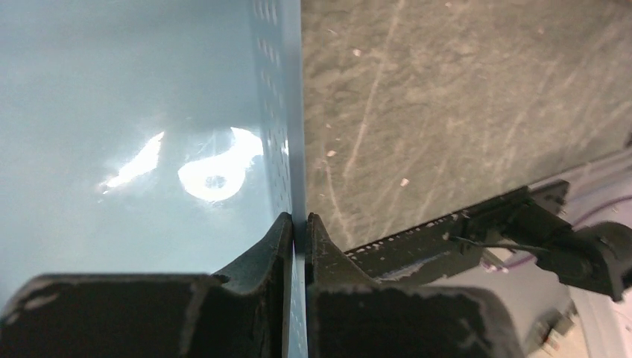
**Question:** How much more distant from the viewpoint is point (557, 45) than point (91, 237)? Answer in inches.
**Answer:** Approx. 3.7 inches.

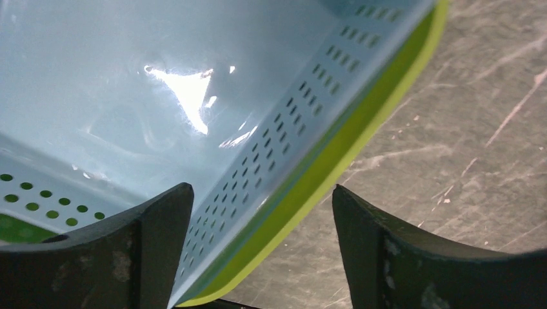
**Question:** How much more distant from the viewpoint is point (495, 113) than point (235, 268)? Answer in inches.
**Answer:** Approx. 1.9 inches.

